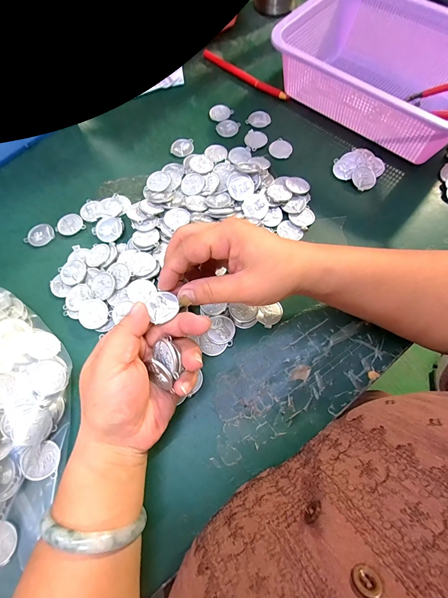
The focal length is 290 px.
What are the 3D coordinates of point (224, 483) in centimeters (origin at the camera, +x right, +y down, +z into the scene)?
(0.0, 15.4, 24.4)

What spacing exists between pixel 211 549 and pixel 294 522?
54 mm

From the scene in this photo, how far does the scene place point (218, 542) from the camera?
0.178 meters

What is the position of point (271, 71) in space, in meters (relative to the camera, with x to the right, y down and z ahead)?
(0.071, -0.340, 0.436)

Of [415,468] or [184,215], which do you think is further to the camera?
[184,215]

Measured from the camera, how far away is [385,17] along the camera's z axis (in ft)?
1.291

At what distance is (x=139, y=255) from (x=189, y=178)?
11.9 cm

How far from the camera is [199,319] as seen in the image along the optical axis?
0.213 meters

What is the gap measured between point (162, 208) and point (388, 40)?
0.400 metres

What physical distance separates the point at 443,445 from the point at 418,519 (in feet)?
0.139

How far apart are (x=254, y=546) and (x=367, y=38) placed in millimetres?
598

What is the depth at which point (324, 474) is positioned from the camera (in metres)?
0.182

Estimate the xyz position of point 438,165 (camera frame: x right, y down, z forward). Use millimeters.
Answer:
(268, -166, 363)

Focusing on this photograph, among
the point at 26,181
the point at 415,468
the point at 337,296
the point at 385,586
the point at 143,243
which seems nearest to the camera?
the point at 385,586

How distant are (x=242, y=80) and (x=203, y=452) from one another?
1.600ft

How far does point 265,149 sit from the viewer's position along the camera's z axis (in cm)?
37.9

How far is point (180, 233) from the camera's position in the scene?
0.786 ft

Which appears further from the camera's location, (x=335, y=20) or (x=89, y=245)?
(x=335, y=20)

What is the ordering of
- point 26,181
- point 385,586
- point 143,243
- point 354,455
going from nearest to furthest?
1. point 385,586
2. point 354,455
3. point 143,243
4. point 26,181

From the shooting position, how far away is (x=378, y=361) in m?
0.279

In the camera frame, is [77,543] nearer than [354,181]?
Yes

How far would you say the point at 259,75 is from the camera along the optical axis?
17.13 inches

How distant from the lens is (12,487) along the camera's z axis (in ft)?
0.776
